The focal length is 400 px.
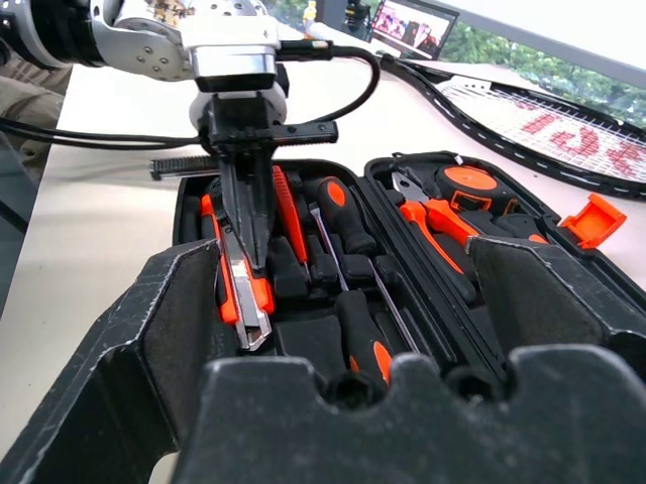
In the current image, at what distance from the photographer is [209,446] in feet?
0.135

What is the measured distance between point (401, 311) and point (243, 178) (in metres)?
0.125

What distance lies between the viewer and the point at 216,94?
0.224m

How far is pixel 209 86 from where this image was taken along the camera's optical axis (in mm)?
200

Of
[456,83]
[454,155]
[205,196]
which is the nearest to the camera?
[205,196]

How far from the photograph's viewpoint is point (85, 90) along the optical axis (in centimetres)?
46.2

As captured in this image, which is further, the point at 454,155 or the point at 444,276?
the point at 454,155

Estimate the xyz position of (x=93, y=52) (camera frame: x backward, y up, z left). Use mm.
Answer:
(-275, 130, 156)

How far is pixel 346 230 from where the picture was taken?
0.926 feet

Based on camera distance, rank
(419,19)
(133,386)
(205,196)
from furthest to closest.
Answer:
(419,19) → (205,196) → (133,386)

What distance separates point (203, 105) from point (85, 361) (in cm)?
20.7

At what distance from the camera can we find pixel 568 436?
41mm

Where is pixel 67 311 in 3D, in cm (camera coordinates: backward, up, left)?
(-22.7, -4.1, 14.4)

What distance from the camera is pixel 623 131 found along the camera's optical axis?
546 mm

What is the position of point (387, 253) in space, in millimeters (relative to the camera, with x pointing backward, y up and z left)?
(-269, -9, -47)

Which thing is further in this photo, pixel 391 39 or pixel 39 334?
pixel 391 39

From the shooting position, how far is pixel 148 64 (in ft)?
0.909

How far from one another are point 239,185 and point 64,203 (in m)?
0.155

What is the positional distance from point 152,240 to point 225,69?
0.467 feet

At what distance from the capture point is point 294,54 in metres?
0.216

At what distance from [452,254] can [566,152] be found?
33.8cm

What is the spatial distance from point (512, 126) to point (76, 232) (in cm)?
54.3

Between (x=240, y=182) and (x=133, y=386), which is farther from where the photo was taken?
(x=240, y=182)
